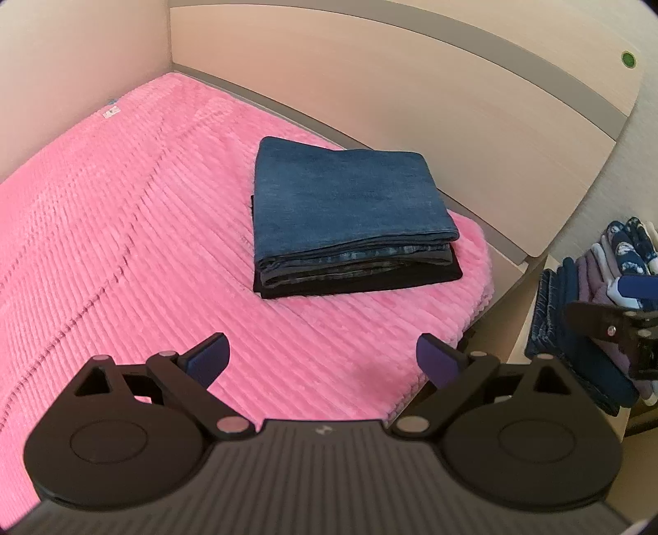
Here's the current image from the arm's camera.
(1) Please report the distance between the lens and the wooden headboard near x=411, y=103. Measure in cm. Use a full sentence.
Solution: The wooden headboard near x=411, y=103 is at a depth of 51.9 cm.
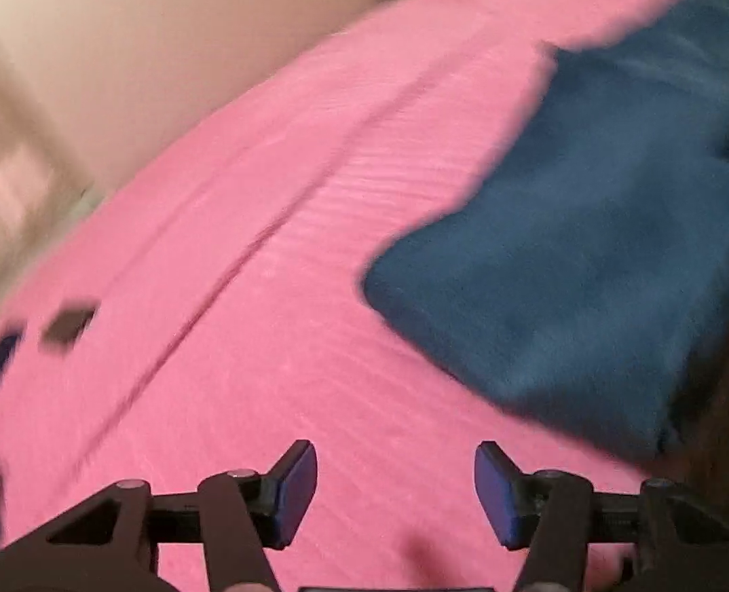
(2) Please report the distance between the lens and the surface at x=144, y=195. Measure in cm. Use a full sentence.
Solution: The surface at x=144, y=195 is at a depth of 95.6 cm.
